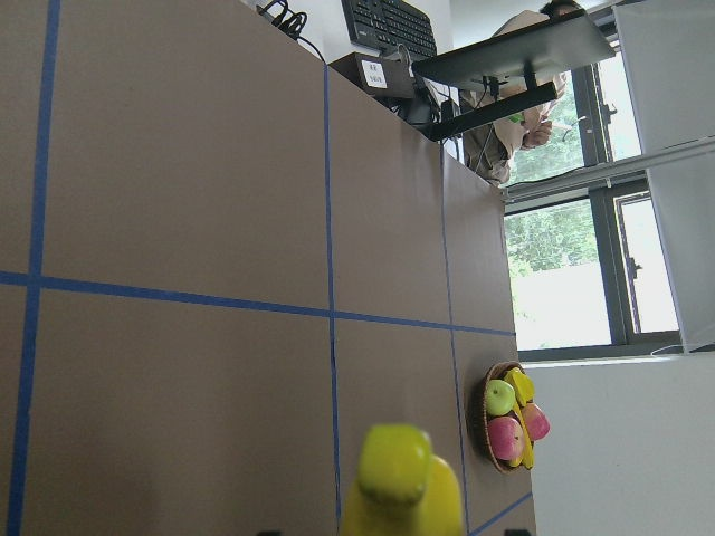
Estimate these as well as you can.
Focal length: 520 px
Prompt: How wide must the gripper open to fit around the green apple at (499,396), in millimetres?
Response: roughly 65 mm

